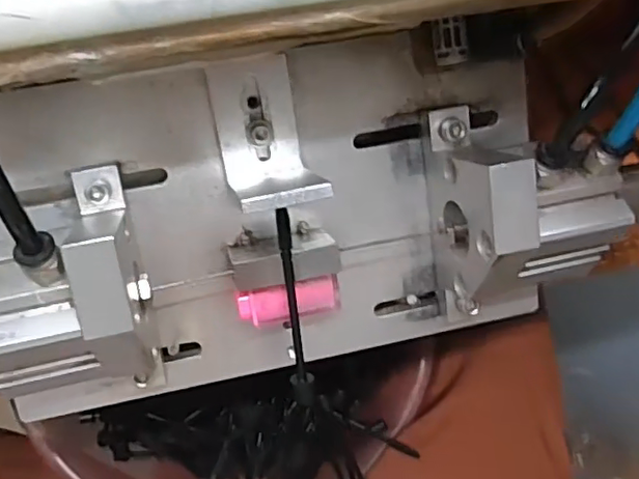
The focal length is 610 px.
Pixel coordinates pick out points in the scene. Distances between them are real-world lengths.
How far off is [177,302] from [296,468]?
0.847ft

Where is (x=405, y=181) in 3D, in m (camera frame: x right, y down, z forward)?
(0.043, -0.029, 0.308)

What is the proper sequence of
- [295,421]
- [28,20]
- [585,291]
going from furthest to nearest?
[585,291] > [295,421] > [28,20]

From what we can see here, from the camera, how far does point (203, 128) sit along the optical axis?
11.08 inches

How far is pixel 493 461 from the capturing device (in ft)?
1.566

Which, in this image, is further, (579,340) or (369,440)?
(579,340)

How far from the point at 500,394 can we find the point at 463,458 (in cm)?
5.8

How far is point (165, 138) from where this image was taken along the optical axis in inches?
11.03

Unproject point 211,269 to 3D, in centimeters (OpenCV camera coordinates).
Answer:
(-5.4, 1.4, 29.6)

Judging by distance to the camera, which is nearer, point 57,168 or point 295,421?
point 57,168

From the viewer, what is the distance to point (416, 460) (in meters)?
0.493

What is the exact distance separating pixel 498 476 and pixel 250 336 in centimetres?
26.9

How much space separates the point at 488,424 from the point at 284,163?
12.09 inches

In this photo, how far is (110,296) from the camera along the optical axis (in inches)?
8.71

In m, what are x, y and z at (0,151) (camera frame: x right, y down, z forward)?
(-0.144, -0.040, 0.262)

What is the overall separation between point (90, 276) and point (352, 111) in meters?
0.148

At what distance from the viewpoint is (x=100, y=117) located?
27.5 cm

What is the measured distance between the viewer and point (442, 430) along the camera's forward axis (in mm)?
496

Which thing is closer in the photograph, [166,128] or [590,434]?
[166,128]

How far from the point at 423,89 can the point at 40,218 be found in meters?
0.192

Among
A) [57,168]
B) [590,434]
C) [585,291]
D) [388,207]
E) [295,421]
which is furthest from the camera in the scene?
[585,291]

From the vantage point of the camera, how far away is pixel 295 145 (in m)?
0.285

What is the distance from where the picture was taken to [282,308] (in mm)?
283
